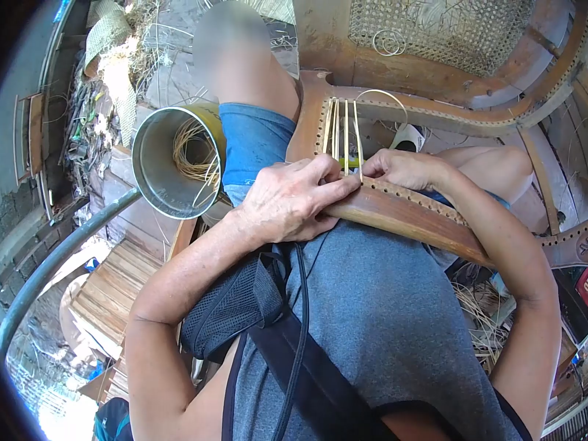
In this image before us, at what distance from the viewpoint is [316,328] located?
0.678 ft

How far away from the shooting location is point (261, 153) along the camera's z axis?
32.1 cm

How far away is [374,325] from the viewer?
0.666 ft

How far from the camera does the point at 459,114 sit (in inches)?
12.39

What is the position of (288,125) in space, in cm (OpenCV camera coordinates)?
(-1.0, -14.2, 31.7)

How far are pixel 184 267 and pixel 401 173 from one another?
0.981ft

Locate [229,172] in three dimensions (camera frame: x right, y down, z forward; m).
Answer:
(-0.115, -0.083, 0.384)

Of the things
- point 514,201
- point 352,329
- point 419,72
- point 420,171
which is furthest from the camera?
point 419,72

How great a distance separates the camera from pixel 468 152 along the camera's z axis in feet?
1.203

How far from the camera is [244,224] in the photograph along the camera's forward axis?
0.843 ft

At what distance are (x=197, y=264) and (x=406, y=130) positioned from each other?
0.706 metres

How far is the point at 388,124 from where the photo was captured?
68.1cm

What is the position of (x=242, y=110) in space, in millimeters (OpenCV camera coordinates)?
(-76, -153, 285)

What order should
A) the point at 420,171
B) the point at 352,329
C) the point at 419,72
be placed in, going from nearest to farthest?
the point at 352,329 → the point at 420,171 → the point at 419,72

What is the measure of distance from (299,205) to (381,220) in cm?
10.2

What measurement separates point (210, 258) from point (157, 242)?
1.057 metres

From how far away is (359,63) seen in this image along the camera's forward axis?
0.342 meters

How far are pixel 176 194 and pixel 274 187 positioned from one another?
53.6 cm

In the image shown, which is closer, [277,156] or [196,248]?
[196,248]

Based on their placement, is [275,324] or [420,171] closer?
[275,324]

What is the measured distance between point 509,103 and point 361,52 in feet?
1.184

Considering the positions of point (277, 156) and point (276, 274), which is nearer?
point (276, 274)

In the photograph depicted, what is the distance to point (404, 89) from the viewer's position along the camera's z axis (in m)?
0.373
